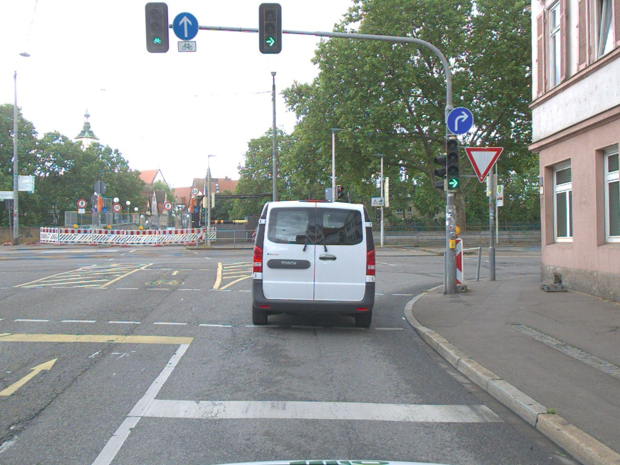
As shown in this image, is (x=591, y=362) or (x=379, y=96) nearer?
(x=591, y=362)

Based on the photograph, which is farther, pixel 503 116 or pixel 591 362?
pixel 503 116

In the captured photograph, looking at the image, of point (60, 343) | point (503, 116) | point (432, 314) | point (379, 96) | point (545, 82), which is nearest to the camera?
point (60, 343)

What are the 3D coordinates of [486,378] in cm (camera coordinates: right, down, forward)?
(179, 141, 637)

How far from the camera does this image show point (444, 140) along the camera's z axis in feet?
167

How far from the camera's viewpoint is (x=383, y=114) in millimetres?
38328

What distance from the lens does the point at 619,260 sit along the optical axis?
1193 cm

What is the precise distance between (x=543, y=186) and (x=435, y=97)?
2572cm

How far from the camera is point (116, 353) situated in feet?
23.9

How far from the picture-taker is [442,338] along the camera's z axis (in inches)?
323

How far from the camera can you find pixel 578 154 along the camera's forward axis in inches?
536

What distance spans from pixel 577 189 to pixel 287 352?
8.83 metres

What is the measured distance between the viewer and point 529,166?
52.2 m

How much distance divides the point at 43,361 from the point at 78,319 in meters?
2.90

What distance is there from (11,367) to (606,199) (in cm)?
1115

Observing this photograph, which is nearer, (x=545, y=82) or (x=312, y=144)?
(x=545, y=82)

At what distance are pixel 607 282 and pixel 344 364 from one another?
7564 mm

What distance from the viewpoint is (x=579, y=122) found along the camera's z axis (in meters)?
13.4

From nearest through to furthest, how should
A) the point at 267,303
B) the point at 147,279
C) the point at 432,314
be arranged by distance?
the point at 267,303, the point at 432,314, the point at 147,279

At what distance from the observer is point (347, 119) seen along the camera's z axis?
42622 mm

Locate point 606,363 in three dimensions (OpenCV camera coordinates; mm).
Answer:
(3261, 1374, 6917)

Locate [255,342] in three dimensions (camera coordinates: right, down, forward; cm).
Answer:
(-71, 137, 820)

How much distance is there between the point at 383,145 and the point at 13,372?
110ft
